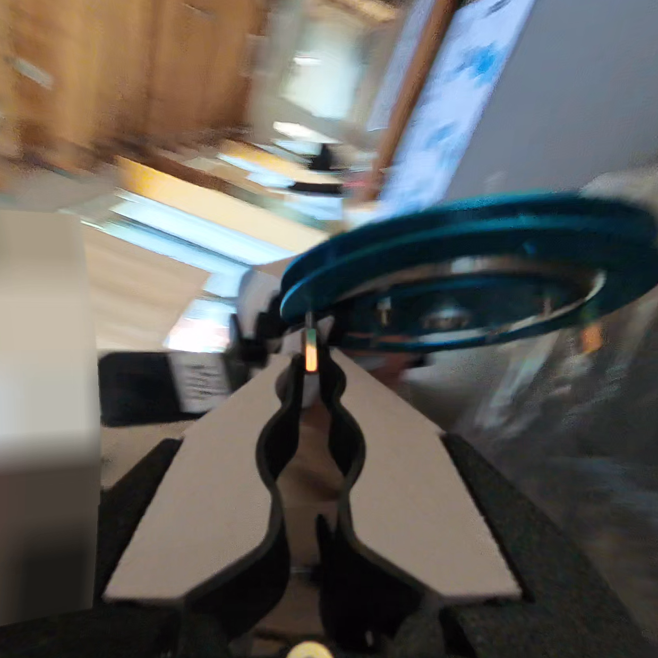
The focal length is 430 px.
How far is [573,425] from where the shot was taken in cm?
18.0

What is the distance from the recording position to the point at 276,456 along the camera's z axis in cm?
9.9

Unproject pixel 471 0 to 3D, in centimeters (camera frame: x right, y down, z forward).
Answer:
(19.2, -43.5, 67.9)

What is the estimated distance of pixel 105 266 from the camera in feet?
10.986

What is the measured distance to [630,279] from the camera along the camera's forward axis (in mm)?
131

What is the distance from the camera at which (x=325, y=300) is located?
0.453 ft

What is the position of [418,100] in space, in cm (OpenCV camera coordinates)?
(20.8, -52.3, 113.8)

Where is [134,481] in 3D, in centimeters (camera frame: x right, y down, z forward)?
(-3.8, 3.0, 7.8)

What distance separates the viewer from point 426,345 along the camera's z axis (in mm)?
196

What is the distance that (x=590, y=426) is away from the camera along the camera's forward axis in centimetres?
17.2

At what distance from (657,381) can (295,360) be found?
5.07 inches

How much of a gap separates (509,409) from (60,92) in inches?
209.94

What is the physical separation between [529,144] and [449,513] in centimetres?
32.9

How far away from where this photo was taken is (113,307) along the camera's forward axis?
292.8 cm

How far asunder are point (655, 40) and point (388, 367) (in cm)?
20.4

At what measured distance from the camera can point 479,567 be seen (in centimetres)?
6.3
